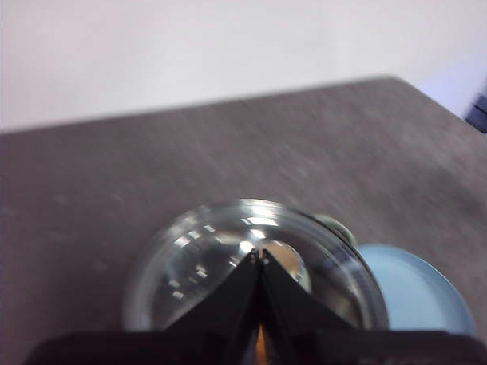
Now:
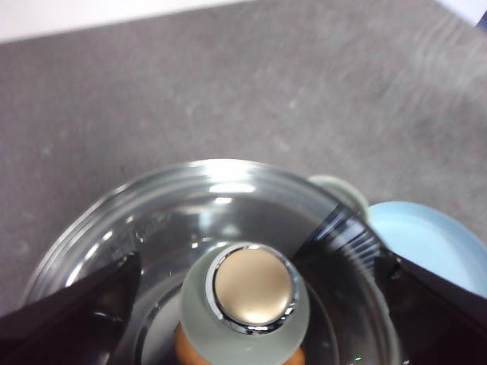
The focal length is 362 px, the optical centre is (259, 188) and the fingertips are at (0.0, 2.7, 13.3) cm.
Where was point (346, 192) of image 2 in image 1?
[339, 228]
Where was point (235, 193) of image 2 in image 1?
[262, 225]
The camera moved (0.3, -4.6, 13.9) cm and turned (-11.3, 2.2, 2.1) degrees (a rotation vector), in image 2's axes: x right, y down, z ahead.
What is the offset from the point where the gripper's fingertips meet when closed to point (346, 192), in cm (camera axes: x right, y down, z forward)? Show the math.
In image 1: (339, 228)
Lens distortion: small
With the camera's turn undone = (339, 228) rotated by (11.3, -2.2, -2.1) degrees = (324, 154)
Parallax in y = 154 - 192 = -38 px
Pixels from centre = 154 - 188 = -34 px
Depth = (focal length · move down - pixels from centre · move ahead) / parallax = (362 · (-4.6) - (-34) · 13.9) / (-38) = (-1665.2 - (-472.6)) / (-38) = -1192.6 / (-38) = 31.4 cm
Right of the camera = (x - centre x) · depth / focal length = (346 - 259) · 31.4 / 362 = 7.5 cm
Down from the camera = (y - centre y) · depth / focal length = (192 - 188) · 31.4 / 362 = 0.3 cm
From the fingertips = (right, down, depth) - fingertips = (7.5, 0.3, 31.4) - (0.0, 2.7, 13.3) = (7.5, -2.4, 18.1) cm
Between the fingers? no
